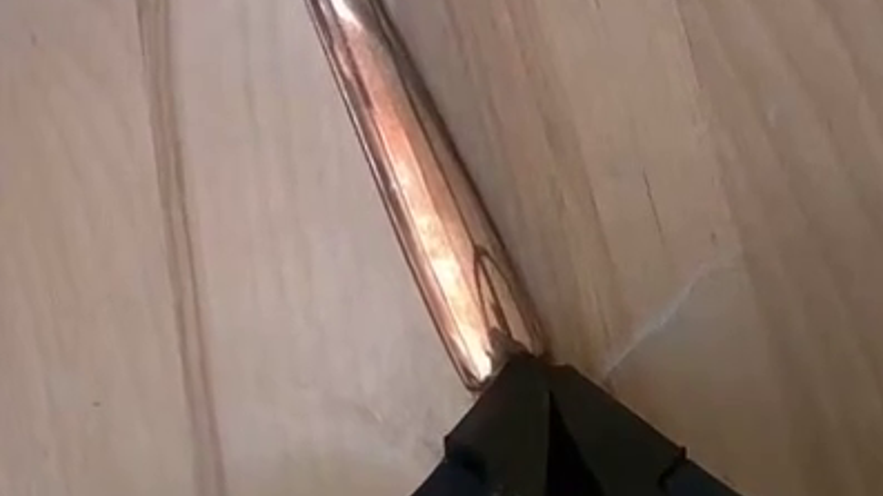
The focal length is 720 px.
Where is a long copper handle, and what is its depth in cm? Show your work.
Position in the image: (479, 303)
Endpoints: (362, 138), (432, 104)
Apparent span = √((432 − 362)² + (138 − 104)²) = 78 px
Real span ≈ 1.3 cm
Distance = focal length × real span / apparent span = 720 × 1.3 / 78 = 12.0 cm
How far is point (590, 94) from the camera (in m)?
0.123
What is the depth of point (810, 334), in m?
0.114
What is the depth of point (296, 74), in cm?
12.8
